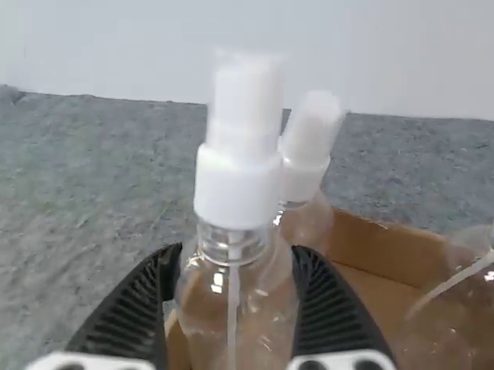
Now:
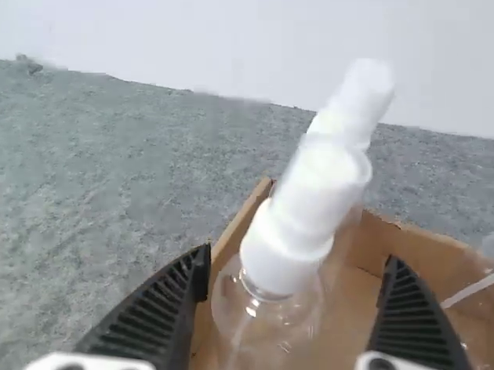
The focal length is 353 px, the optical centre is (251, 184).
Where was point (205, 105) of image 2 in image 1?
[188, 115]
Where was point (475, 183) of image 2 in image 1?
[460, 166]
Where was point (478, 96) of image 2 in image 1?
[456, 78]
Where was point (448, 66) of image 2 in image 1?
[422, 52]
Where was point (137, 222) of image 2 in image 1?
[129, 242]
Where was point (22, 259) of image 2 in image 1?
[22, 291]
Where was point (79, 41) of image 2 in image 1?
[58, 65]
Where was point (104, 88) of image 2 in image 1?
[88, 108]
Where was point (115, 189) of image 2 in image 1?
[106, 211]
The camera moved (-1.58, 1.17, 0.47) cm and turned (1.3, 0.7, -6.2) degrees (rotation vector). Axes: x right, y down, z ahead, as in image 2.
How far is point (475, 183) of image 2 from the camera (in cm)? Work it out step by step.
Same point in image 1: (460, 166)
Lens distortion: small
Without the rotation = (460, 166) rotated by (-1.3, -0.7, 6.2) degrees = (454, 196)
Disparity in x = 454 - 475 = -21 px
Pixels from centre = 454 - 251 = 203 px
Depth = (focal length × move right - pixels from centre × move ahead) / disparity = (353 × (-1.58) - 203 × 0.47) / (-21) = (-557.74 - 95.41) / (-21) = -653.15 / (-21) = 31.1 cm
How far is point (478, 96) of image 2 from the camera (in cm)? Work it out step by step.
Same point in image 1: (456, 78)
Lens distortion: small
Without the rotation = (456, 78) rotated by (-1.3, -0.7, 6.2) degrees = (459, 110)
Disparity in x = 459 - 478 = -19 px
Pixels from centre = 459 - 251 = 208 px
Depth = (focal length × move right - pixels from centre × move ahead) / disparity = (353 × (-1.58) - 208 × 0.47) / (-19) = (-557.74 - 97.76) / (-19) = -655.5 / (-19) = 34.5 cm
